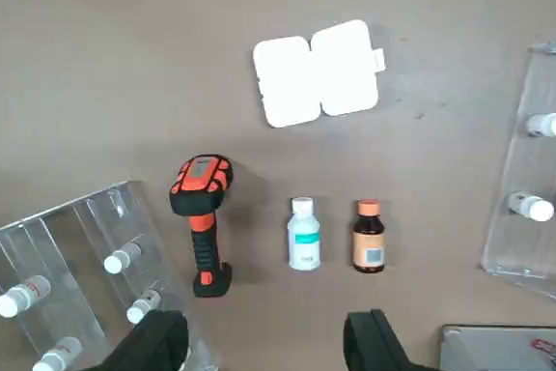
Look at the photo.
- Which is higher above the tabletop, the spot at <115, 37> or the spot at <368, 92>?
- The spot at <368, 92>.
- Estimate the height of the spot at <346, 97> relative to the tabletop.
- 2.3 centimeters.
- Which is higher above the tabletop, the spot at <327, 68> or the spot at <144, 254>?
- The spot at <327, 68>.
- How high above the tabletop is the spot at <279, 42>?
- 2.8 centimeters.
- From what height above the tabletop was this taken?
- 53.5 centimeters.
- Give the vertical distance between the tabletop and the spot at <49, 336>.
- 9.1 centimeters.
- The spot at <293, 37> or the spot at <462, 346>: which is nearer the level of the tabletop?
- The spot at <293, 37>.
